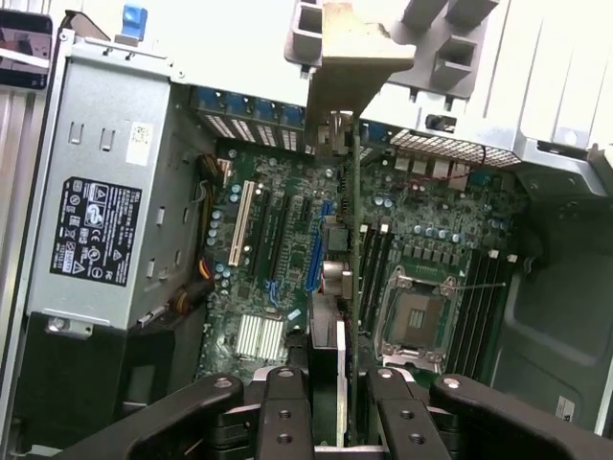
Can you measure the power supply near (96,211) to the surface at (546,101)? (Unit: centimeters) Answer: 45.1
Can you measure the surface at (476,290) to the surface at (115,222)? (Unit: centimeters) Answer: 34.4
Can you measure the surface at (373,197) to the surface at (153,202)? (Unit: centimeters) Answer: 22.1
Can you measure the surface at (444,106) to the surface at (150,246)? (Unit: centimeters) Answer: 33.4
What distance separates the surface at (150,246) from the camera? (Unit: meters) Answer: 0.261
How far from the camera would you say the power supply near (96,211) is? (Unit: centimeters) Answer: 24.0
